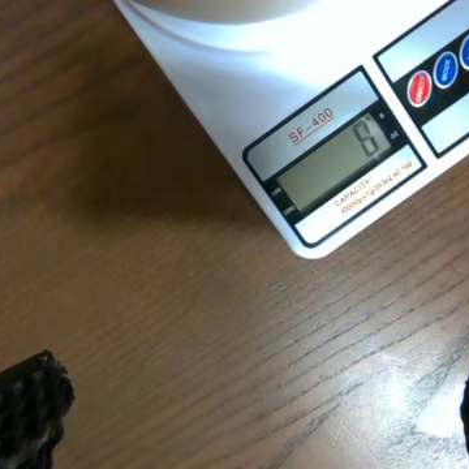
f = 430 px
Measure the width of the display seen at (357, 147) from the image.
1.8 cm
